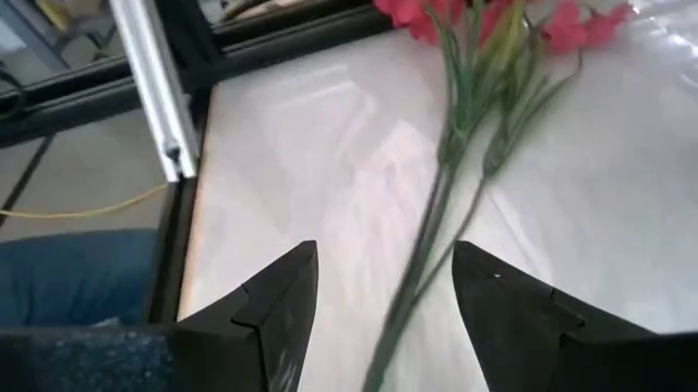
Aligning with the black frame rail located at <109, 100>. Lateral correction? Vertical correction? left by 22.5 cm; up by 2.8 cm
gripper pushed 52 cm where it points... still short of the black frame rail located at <109, 100>? (Y/N) N
would 9 cm of forward travel leave the gripper short of the green stems located at <420, 256>
(Y/N) N
Before grasping the green stems located at <420, 256>, should you move the gripper right? (Y/N) Y
